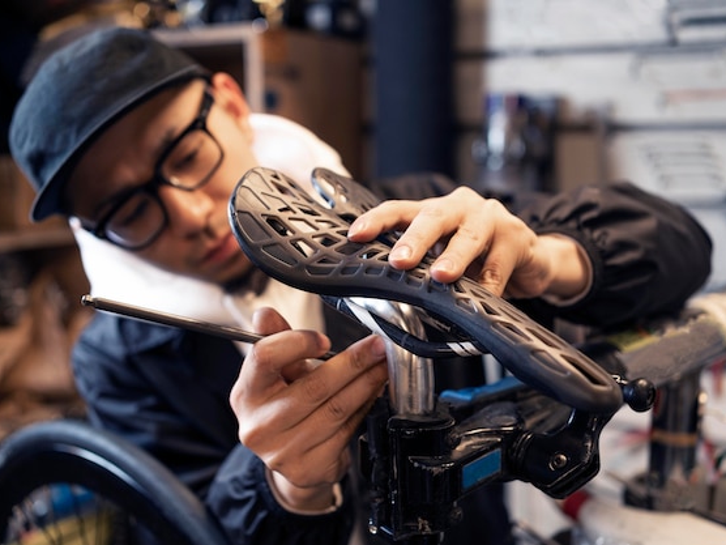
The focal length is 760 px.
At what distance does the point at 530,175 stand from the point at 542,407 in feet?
3.34

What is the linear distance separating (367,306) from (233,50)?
4.55 feet

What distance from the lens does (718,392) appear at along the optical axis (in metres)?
1.31

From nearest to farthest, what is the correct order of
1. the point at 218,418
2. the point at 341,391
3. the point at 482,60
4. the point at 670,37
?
the point at 341,391 < the point at 218,418 < the point at 670,37 < the point at 482,60

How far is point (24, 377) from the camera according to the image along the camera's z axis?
5.91ft

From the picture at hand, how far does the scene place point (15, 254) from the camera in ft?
6.41

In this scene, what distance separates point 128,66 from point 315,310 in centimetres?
35

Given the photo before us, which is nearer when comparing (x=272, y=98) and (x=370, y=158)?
(x=272, y=98)

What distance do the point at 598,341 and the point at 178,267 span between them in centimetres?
50

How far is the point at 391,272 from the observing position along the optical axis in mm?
405

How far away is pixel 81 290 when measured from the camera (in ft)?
6.56

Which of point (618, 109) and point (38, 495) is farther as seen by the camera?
point (618, 109)

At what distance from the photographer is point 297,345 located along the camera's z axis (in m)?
0.50

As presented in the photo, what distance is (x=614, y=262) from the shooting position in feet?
2.30

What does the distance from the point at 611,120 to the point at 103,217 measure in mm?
1038

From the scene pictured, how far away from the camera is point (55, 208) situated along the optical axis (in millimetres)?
876

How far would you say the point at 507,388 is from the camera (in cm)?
56

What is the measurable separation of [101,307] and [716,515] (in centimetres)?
52

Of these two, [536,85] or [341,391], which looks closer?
[341,391]

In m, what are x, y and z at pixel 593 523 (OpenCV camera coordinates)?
(0.19, 0.21, 0.62)

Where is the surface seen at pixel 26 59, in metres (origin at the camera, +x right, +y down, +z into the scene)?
(-0.73, -0.46, 1.67)

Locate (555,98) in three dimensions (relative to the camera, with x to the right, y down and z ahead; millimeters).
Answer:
(384, -346, 1512)

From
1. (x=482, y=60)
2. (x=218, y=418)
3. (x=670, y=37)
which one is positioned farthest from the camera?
(x=482, y=60)
